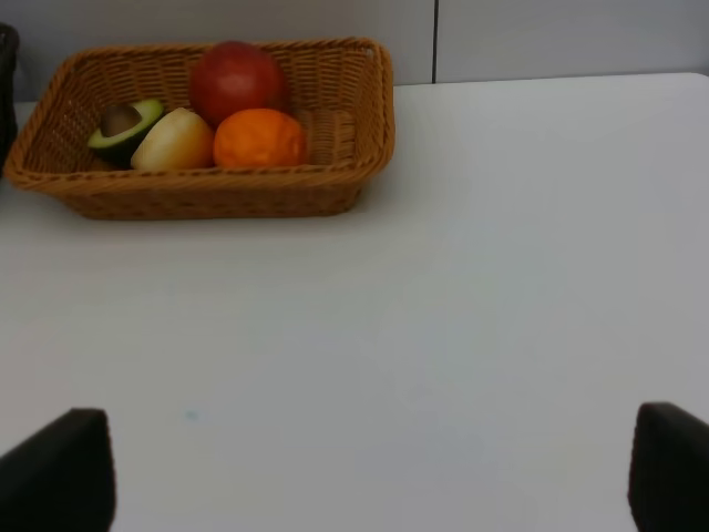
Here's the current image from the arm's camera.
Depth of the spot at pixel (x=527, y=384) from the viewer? About 41.7 centimeters from the camera.
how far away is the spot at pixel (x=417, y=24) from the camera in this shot Approximately 61.9 centimeters.
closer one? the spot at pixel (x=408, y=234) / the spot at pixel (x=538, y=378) The nearer one is the spot at pixel (x=538, y=378).
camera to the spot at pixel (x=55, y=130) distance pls Its depth is about 55.1 centimeters.
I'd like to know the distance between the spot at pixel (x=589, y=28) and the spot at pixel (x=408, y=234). roughly 28.4 centimeters
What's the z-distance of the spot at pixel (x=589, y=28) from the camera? I'd estimate 62.3 centimeters.
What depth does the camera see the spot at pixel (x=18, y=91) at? Its depth is about 67.0 centimeters.
